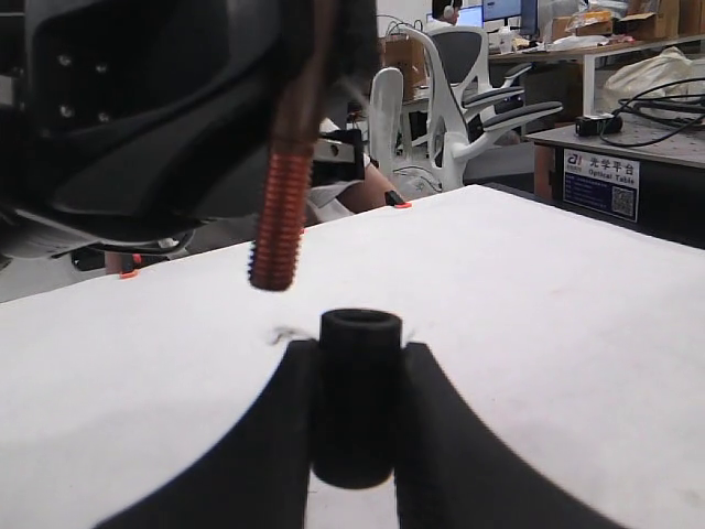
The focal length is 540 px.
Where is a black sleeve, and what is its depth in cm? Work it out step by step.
Pixel: (356, 391)
Edges: (347, 489), (366, 310)
Size in the image = √((366 − 347)² + (489 − 310)²) = 180 px
Real size ≈ 3.4 cm
Depth = focal length × real size / size in the image = 540 × 3.4 / 180 = 10.2 cm
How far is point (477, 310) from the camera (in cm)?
41.3
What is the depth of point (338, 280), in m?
0.506
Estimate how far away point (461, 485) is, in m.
0.070
